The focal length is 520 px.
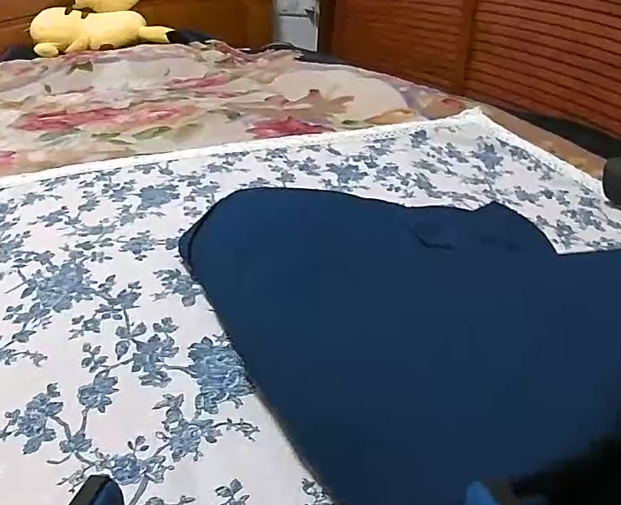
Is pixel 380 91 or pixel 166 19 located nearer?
pixel 380 91

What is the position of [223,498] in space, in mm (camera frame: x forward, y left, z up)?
(204, 38, -106)

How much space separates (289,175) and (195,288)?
0.897 feet

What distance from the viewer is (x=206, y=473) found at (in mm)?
217

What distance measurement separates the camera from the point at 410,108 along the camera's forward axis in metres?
0.87

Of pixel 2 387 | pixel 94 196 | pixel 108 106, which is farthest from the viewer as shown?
pixel 108 106

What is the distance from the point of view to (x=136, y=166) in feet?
2.08

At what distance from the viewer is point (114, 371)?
0.934 ft

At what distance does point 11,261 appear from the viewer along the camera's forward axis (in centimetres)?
40.6

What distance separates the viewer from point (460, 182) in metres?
0.63

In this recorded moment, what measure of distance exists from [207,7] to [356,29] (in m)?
0.60

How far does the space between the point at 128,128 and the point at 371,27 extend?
100.4 cm

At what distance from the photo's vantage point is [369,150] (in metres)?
0.71

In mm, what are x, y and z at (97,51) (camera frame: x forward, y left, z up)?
(1474, 660, 673)

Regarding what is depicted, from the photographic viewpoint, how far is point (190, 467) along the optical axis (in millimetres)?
219

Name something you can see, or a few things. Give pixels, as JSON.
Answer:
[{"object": "dark blue garment", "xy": [440, 359]}]

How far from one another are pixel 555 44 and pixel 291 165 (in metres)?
0.69

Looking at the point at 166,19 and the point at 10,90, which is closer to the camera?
the point at 10,90
